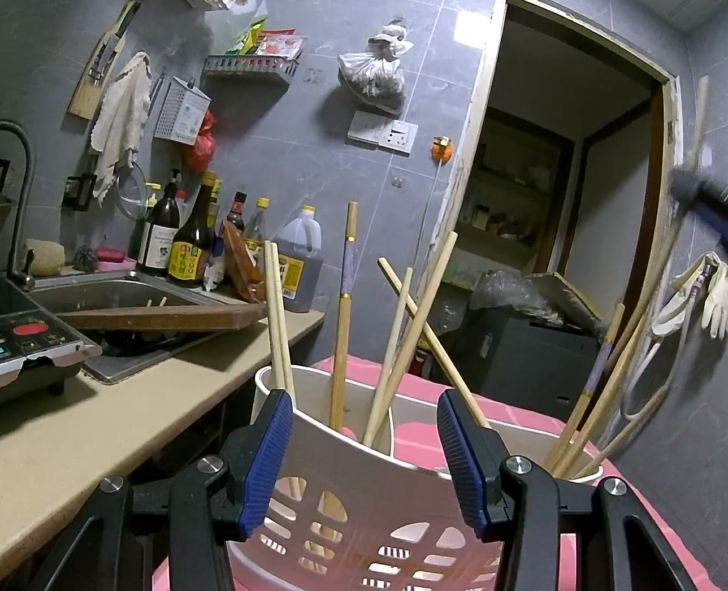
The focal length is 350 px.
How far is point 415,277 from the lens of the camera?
0.874m

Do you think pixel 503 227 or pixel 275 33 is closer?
pixel 275 33

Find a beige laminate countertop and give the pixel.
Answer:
(21,470)

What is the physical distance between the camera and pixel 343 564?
0.124 metres

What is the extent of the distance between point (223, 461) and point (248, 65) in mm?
979

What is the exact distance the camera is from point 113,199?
0.640m

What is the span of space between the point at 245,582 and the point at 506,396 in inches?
49.93

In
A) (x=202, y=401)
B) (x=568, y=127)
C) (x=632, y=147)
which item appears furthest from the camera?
(x=568, y=127)

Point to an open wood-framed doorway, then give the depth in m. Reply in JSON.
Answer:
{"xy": [575, 177], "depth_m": 1.827}

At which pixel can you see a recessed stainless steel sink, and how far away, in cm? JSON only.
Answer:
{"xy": [99, 290], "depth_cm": 55.3}

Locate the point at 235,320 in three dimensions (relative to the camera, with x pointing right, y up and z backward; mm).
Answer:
(-147, -27, -378)

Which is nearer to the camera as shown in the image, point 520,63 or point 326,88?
point 326,88

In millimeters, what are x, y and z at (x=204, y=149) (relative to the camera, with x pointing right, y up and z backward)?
(-434, 405, -822)

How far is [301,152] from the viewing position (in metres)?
0.862

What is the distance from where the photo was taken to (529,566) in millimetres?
42

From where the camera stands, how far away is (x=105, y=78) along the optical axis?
45.6cm

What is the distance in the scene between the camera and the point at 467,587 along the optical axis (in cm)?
12.3

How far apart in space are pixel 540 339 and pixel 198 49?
59.03 inches

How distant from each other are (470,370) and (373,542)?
136.5cm

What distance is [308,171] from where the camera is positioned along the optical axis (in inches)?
34.04
